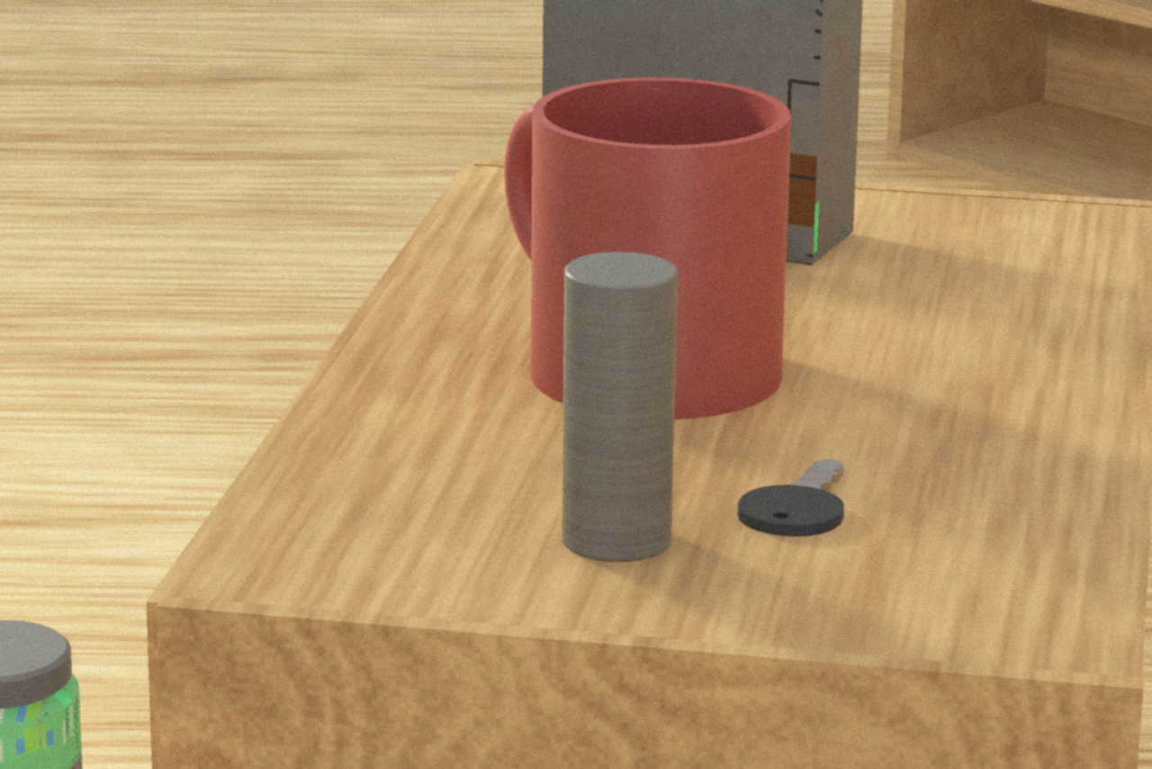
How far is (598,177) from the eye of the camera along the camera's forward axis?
0.928 meters

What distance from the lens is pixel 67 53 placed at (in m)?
2.853

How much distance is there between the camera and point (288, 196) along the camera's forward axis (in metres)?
2.492

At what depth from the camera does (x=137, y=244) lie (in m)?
2.385

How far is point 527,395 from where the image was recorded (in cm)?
96.3

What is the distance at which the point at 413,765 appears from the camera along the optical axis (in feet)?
2.718

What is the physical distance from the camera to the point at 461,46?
2.888 meters

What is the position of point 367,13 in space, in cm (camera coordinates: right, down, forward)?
(-17.8, -31.7, 298.9)

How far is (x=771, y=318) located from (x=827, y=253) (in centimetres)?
13.2

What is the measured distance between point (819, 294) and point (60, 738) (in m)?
0.559

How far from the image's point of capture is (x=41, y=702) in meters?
1.481

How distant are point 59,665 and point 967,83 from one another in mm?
1309

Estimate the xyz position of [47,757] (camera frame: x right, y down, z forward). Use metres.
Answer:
(-0.225, 0.158, 1.486)

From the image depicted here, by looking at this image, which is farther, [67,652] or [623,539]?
[67,652]

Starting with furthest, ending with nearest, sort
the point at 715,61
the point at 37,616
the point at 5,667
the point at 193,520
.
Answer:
the point at 193,520 → the point at 37,616 → the point at 5,667 → the point at 715,61

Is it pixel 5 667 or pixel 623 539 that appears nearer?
pixel 623 539

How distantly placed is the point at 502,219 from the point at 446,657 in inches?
12.53

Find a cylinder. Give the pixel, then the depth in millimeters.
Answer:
[618,405], 840 millimeters
